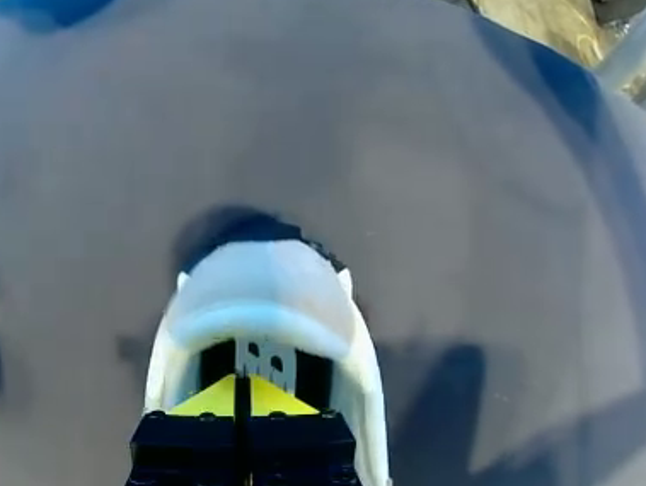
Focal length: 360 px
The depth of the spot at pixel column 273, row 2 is 220 mm.
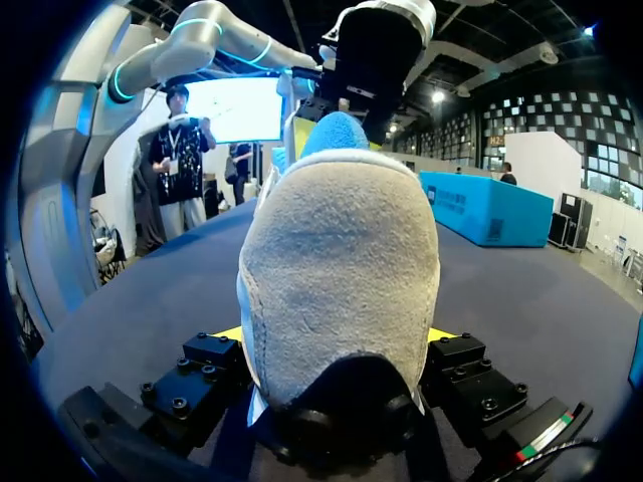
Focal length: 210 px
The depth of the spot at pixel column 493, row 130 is 4126 mm.
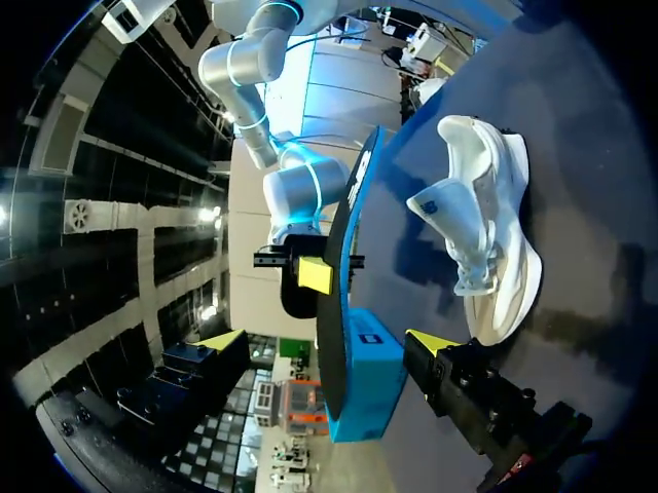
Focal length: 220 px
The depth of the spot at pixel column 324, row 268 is 167 mm.
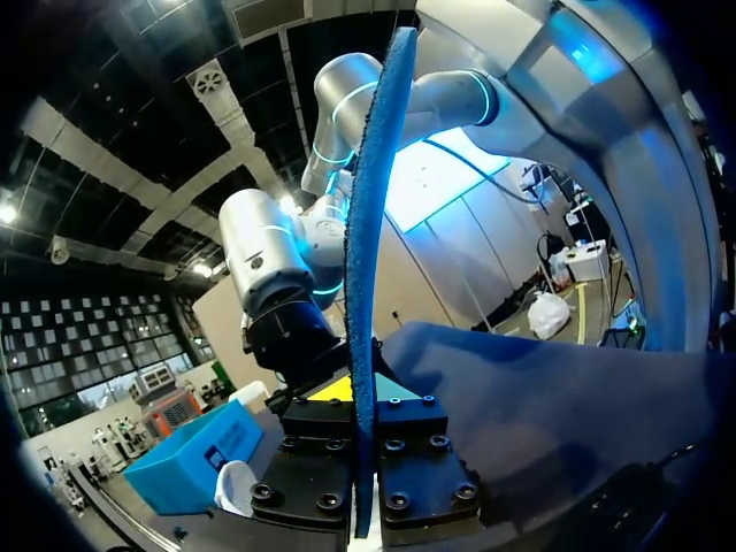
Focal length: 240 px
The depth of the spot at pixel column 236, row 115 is 3017 mm.
